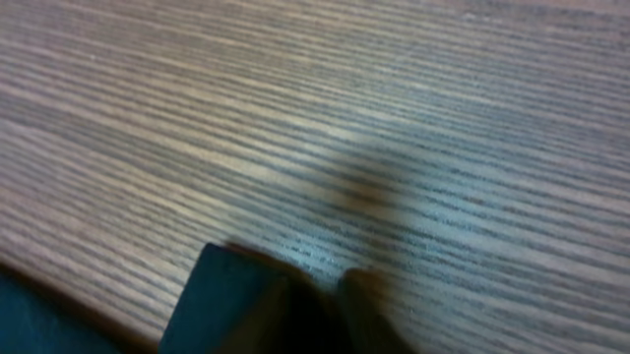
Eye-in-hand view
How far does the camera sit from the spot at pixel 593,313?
The spot at pixel 593,313 sits about 3.5 inches away.
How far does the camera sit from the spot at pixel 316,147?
The spot at pixel 316,147 sits about 4.4 inches away.
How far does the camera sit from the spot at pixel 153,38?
The spot at pixel 153,38 sits about 5.1 inches away.
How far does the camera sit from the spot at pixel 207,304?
The spot at pixel 207,304 sits about 4.1 inches away.
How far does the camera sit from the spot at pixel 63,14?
The spot at pixel 63,14 sits about 5.5 inches away.
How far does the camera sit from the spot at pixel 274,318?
The spot at pixel 274,318 sits about 2.7 inches away.
